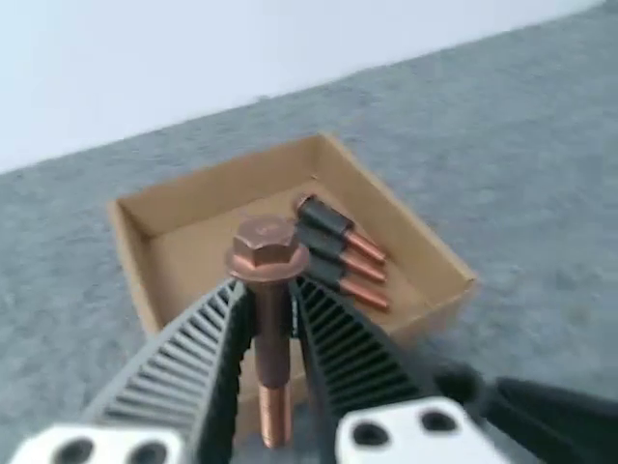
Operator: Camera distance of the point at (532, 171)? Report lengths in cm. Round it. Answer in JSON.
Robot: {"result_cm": 43}
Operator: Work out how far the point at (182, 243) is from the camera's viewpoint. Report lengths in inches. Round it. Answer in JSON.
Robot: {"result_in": 15}
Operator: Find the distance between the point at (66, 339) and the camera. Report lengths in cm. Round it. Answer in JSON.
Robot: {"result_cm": 31}
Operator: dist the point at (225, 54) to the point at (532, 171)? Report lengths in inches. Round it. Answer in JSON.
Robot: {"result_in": 14}
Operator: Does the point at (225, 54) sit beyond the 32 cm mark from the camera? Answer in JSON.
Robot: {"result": true}
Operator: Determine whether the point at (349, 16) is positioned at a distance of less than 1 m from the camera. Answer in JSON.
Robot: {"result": true}
